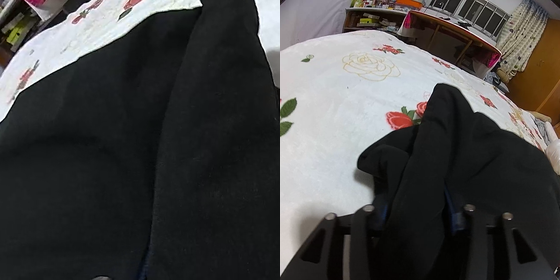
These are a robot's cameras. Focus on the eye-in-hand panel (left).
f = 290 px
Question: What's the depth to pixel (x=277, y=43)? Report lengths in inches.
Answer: I'd say 8.0 inches.

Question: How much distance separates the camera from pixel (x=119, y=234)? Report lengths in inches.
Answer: Pixel (x=119, y=234) sits about 6.0 inches away.

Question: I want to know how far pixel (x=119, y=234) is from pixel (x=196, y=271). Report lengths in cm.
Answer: Around 7.5 centimetres.

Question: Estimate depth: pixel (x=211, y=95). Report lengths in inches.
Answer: I'd estimate 4.5 inches.

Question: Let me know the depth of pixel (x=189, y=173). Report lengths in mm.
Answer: Roughly 103 millimetres.

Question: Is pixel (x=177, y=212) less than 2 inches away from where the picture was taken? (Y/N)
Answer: N

